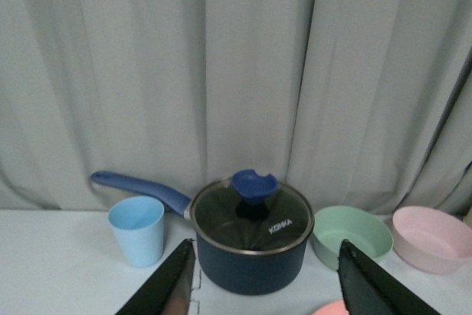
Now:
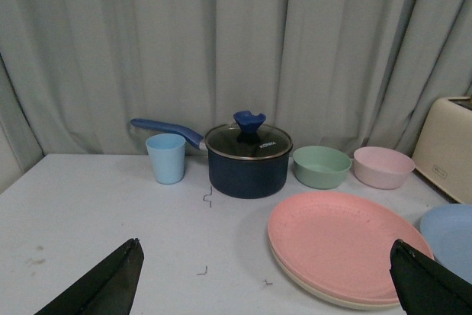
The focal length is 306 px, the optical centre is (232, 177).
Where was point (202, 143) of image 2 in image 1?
[188, 212]
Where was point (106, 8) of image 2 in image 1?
[40, 25]
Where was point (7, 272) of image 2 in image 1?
out of view
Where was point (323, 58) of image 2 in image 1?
[360, 97]
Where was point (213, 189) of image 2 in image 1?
[203, 276]
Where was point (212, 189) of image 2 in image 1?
[201, 276]
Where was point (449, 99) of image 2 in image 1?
out of view
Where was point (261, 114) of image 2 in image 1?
[269, 176]
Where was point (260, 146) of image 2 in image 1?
[270, 230]
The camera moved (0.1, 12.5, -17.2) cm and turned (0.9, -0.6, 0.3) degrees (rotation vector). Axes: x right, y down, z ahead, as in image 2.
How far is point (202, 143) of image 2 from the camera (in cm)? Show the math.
Same point in image 1: (188, 212)
Lens distortion: small
Without the rotation = (188, 212) rotated by (-0.9, 0.6, -0.3) degrees = (191, 217)
Parallax in y = 217 − 143 = 74 px
Pixels from centre = 217 − 177 = 40 px
Depth = (focal length × move down − pixels from centre × move ahead) ÷ parallax = (306 × 12.5 − 40 × (-17.2)) ÷ 74 = (3825 − (-688)) ÷ 74 = 4513 ÷ 74 = 61.0 cm
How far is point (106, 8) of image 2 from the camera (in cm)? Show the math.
Same point in image 1: (40, 25)
Lens distortion: small
Without the rotation = (40, 25) rotated by (-0.9, 0.6, -0.3) degrees = (45, 33)
Parallax in x = 45 − 106 = -61 px
Pixels from centre = 45 − 232 = -187 px
Depth = (focal length × move right − pixels from centre × move ahead) ÷ parallax = (306 × 0.1 − (-187) × (-17.2)) ÷ (-61) = (30.6 − 3216.4) ÷ (-61) = -3185.8 ÷ (-61) = 52.2 cm
